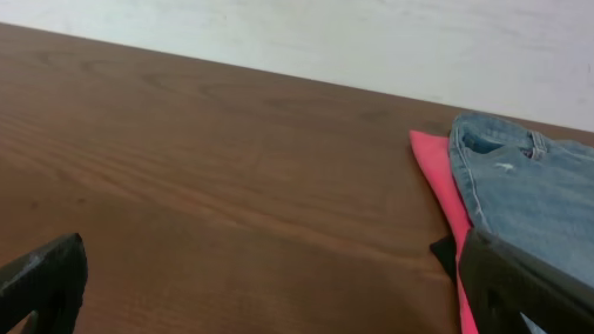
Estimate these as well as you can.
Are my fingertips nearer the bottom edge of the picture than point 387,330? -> No
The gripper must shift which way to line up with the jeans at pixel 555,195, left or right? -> Right
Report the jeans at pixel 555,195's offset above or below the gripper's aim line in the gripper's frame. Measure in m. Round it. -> Down: 0.14 meters
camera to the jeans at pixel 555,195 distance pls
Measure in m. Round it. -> Roughly 0.36 meters
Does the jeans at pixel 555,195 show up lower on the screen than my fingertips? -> No
